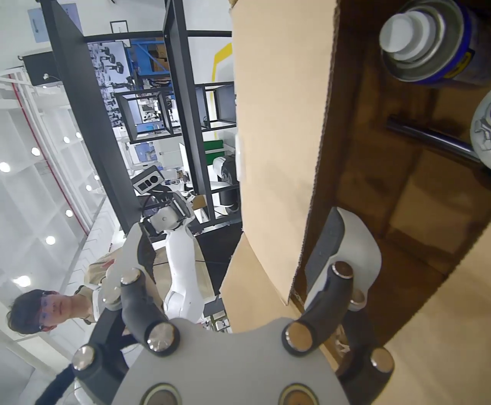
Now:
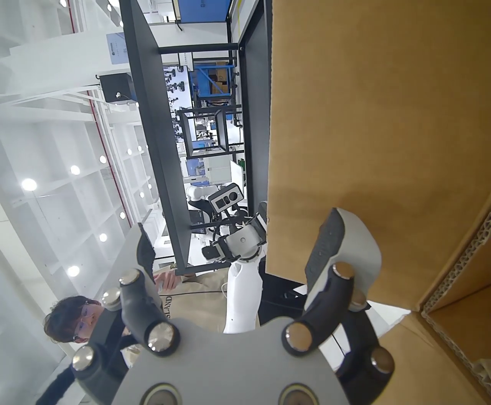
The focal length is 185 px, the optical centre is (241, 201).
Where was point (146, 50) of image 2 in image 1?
[71, 40]
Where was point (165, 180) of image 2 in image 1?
[104, 163]
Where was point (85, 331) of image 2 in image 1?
[49, 319]
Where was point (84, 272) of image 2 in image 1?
[36, 280]
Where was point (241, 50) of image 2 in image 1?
[167, 37]
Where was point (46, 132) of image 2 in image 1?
out of view
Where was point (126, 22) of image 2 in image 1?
[49, 22]
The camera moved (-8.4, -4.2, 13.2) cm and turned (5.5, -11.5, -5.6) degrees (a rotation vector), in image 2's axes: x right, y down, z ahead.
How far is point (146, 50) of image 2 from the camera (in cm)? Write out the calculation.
Match in image 1: (71, 40)
Lens distortion: too large to triangulate
Estimated depth: about 47.8 cm
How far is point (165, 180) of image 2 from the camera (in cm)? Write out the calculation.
Match in image 1: (104, 163)
Lens distortion: small
With the camera's turn undone = (104, 163) rotated by (-5.5, 11.5, 5.6) degrees = (159, 175)
Shift in x = 159 - 165 = -6 px, too small to triangulate
Estimated depth: about 52.3 cm
